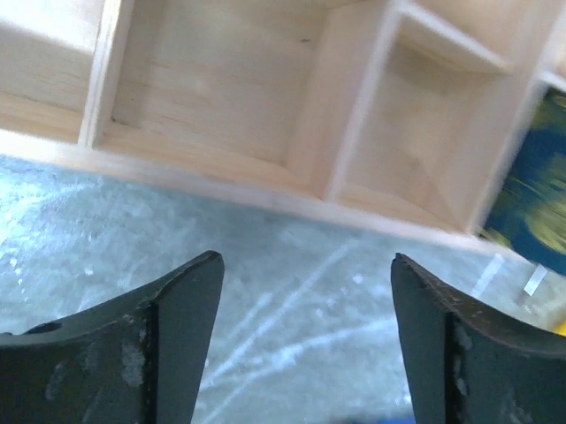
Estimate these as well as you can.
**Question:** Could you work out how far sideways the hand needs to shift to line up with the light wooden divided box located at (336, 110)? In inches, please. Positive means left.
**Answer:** -0.5

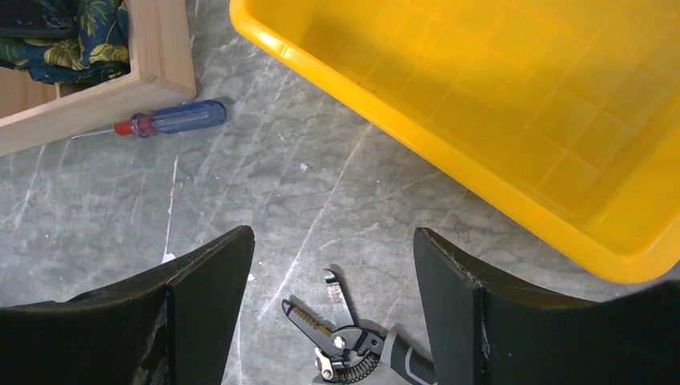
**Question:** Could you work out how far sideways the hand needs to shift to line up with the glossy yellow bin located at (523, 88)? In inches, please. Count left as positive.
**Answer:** -4.3

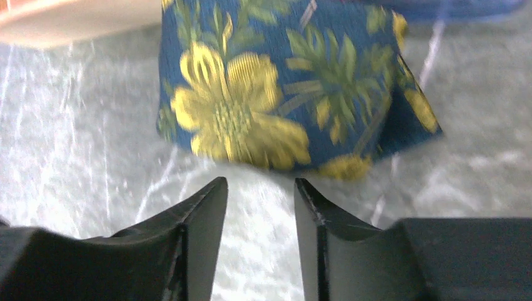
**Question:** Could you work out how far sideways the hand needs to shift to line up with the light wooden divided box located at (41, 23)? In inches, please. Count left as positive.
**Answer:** 5.8

